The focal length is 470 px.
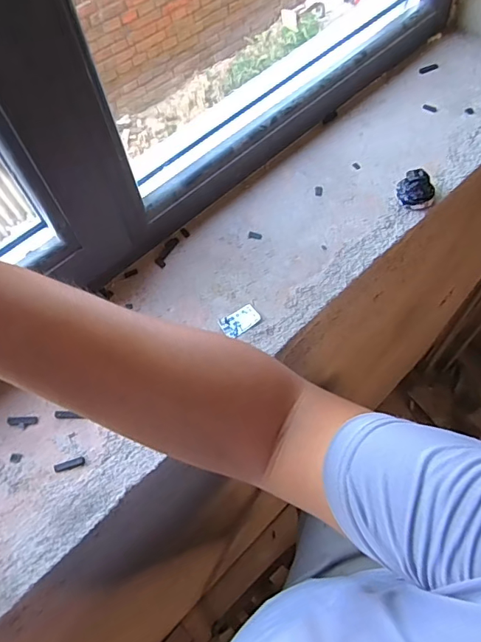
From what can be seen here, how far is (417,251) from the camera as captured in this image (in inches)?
29.57

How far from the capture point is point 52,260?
1.716 ft

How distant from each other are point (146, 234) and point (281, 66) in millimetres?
471

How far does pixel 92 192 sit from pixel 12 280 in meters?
0.24

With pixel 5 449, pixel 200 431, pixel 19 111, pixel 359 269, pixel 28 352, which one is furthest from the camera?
pixel 359 269

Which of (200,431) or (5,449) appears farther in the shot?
(5,449)

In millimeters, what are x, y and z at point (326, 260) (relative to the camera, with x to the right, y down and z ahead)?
(115, -82, 624)

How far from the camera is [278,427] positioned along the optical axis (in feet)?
1.10

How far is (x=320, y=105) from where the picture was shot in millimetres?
715

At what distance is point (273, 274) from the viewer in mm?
620

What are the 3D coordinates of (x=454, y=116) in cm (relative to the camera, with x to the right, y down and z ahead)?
(33.8, -32.2, 73.4)

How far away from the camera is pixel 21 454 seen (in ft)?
1.72

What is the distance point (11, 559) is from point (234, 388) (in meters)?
0.34

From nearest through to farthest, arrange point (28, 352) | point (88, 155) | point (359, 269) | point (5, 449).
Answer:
point (28, 352) → point (88, 155) → point (5, 449) → point (359, 269)

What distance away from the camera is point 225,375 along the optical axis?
326mm

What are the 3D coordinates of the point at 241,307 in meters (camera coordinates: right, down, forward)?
(0.001, -0.018, 0.600)

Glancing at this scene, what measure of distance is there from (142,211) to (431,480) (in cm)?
46.0

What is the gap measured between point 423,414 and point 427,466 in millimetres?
2382

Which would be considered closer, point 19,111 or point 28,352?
point 28,352

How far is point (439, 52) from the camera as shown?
0.80 m

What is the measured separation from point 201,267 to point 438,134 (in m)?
0.43

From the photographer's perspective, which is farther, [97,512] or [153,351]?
[97,512]

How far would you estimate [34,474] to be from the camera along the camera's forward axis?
51.3 centimetres
